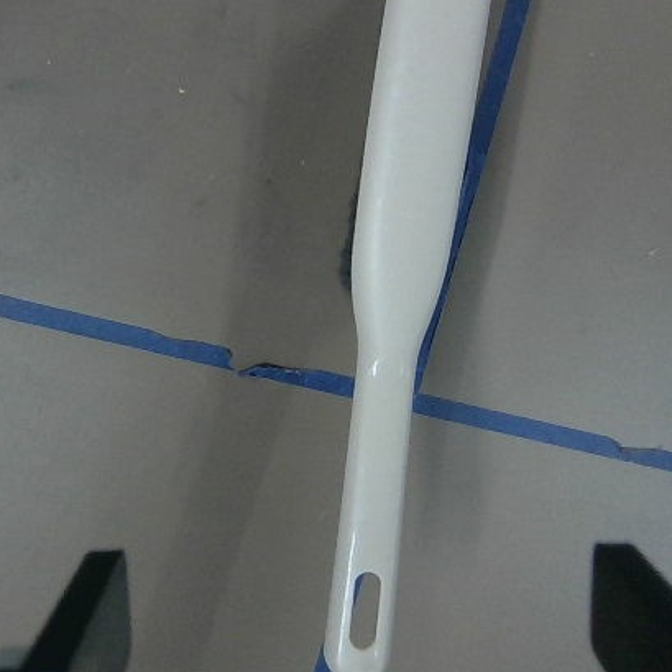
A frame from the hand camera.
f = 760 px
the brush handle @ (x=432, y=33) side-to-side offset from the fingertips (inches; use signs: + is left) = -1.5
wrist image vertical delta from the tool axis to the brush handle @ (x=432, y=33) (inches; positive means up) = +5.5
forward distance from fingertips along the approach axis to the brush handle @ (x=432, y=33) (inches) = 5.3
